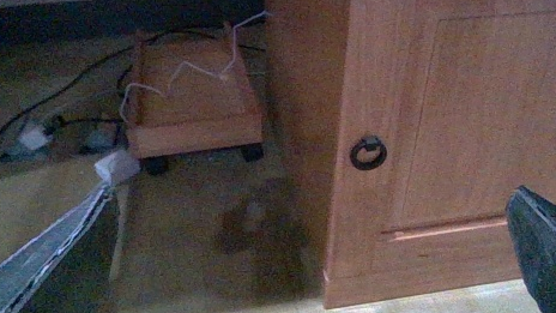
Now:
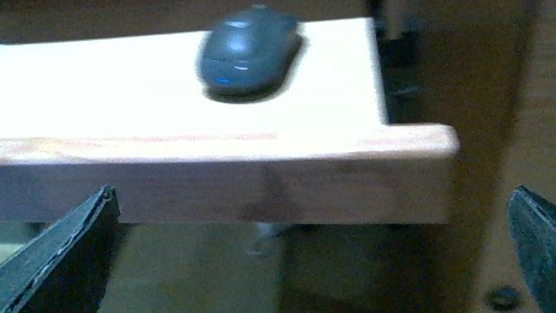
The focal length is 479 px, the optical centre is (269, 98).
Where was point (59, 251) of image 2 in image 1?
on the gripper
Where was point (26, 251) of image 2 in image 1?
on the gripper
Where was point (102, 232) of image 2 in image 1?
on the gripper
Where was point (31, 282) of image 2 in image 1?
on the gripper
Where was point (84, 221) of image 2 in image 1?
on the gripper
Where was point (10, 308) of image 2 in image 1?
on the gripper
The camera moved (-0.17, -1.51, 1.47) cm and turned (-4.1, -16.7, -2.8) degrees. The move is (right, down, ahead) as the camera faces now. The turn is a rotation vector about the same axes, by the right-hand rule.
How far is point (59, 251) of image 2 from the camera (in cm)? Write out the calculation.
Same point in image 1: it moves with the camera, so can't triangulate
Estimated depth ≈ 7.7 cm
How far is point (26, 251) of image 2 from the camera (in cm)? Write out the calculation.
Same point in image 1: it moves with the camera, so can't triangulate
Estimated depth ≈ 7.6 cm
